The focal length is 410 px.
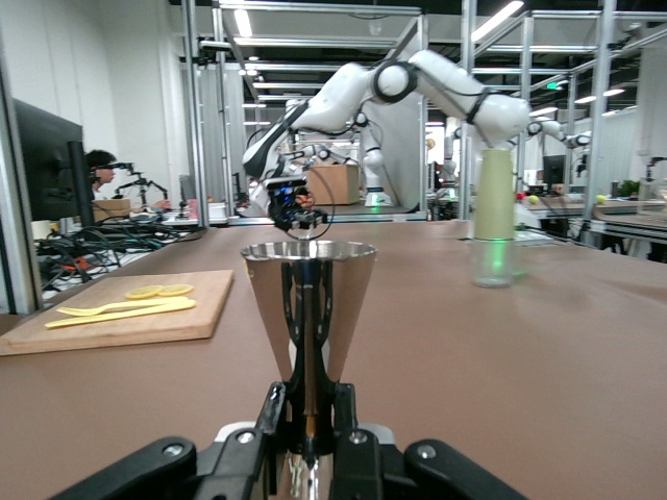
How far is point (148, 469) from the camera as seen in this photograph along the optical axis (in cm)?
10.1

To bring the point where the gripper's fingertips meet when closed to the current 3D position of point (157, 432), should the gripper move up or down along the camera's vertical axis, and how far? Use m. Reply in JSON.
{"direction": "down", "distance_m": 0.073}

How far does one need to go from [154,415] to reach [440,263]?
702 mm

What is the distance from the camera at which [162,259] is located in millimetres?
1046

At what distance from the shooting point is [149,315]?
531mm

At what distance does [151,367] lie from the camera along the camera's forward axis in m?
0.416

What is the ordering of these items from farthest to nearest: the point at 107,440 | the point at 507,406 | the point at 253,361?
the point at 253,361 → the point at 507,406 → the point at 107,440

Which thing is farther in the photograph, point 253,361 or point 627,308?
point 627,308

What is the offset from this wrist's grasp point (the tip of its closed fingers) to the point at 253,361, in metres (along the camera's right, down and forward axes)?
(-0.077, 0.051, 0.259)

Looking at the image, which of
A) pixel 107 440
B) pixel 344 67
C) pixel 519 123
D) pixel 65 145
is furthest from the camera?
pixel 65 145

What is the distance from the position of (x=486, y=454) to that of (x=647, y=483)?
0.090 m

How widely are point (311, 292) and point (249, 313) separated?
1.577 feet

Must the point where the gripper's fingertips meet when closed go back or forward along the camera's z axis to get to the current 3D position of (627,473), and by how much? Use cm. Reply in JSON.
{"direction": "forward", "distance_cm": 8.4}

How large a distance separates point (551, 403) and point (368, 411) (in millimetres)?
151

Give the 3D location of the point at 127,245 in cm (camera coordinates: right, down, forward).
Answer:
(-64.1, -2.8, 123.0)

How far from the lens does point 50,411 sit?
13.17 inches

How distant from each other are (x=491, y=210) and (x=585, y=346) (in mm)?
296

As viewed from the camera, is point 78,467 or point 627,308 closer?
point 78,467

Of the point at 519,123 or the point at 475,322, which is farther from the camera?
the point at 519,123

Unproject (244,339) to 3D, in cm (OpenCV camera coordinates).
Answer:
(-11.2, 10.2, 48.8)

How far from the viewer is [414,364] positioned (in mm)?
408

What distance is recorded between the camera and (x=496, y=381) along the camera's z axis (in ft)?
1.205

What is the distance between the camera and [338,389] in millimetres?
152

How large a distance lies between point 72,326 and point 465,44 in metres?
1.787

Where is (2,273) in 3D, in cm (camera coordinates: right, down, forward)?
(-47.3, 2.7, 56.6)

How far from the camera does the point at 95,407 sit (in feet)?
1.116

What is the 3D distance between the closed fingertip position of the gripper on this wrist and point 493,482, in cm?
8.3
